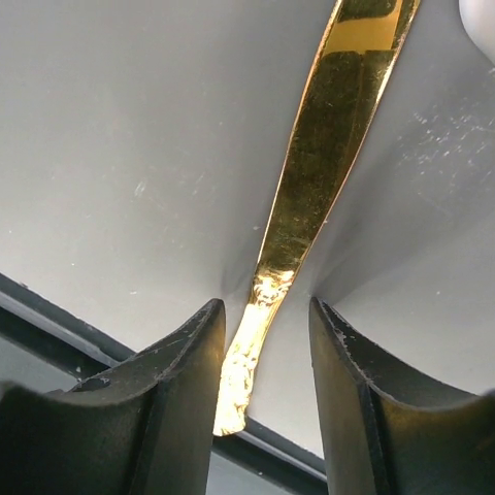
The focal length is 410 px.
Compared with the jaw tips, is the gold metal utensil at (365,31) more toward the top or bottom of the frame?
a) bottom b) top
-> b
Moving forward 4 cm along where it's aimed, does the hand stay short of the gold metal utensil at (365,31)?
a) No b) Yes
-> a
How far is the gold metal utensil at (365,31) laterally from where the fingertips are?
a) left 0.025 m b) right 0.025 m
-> b
